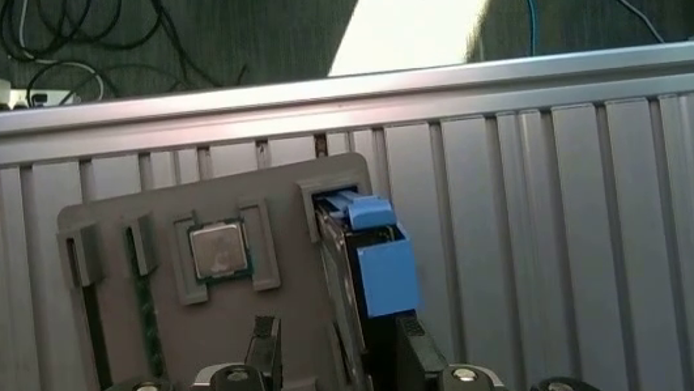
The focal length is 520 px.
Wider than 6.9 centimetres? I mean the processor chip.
No
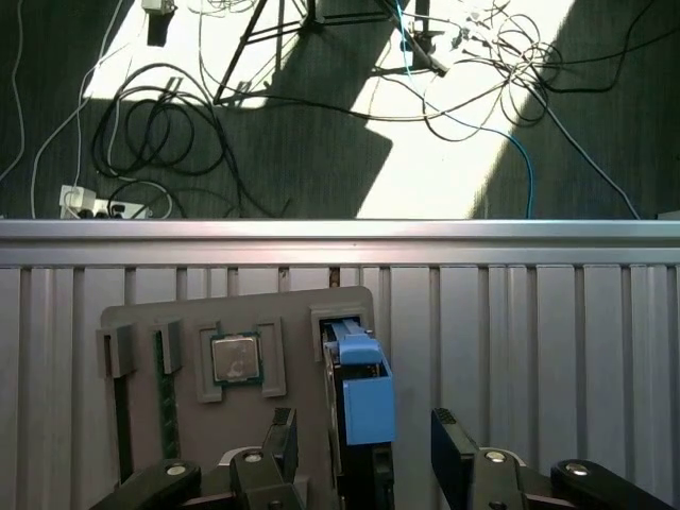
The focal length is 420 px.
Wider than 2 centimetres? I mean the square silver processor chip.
Yes
